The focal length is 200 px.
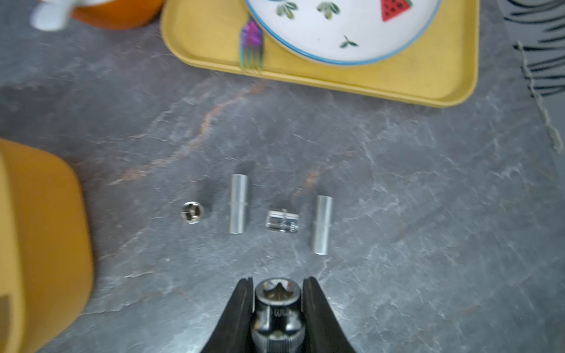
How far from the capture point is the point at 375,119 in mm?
201

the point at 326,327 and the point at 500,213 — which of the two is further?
the point at 500,213

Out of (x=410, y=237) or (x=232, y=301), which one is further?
(x=410, y=237)

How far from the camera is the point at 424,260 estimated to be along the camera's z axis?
0.189 m

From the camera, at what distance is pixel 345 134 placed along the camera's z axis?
0.198 m

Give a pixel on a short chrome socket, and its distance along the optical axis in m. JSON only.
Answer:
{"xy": [277, 309], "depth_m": 0.069}

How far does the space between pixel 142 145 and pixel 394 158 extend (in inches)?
9.62

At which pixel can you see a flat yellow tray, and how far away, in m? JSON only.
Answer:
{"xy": [398, 86], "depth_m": 0.201}

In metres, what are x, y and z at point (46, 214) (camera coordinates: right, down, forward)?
(-0.157, 0.024, 0.134)

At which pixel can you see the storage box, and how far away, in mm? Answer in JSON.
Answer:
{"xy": [45, 229], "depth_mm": 130}

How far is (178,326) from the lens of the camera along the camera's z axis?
0.172m

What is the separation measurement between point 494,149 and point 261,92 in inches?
9.70

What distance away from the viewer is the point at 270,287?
7.6 cm

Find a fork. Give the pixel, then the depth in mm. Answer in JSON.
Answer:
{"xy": [251, 45], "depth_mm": 194}

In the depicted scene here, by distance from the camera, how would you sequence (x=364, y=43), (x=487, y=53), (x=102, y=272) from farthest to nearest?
(x=487, y=53) → (x=364, y=43) → (x=102, y=272)

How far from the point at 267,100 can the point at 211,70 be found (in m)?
0.063

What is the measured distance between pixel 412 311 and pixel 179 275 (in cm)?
21.7

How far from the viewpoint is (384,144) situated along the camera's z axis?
19.9 cm

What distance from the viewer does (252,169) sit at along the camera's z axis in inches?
7.45

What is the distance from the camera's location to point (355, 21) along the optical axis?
198 mm

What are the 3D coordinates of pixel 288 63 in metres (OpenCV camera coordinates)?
(0.012, -0.104, 0.197)
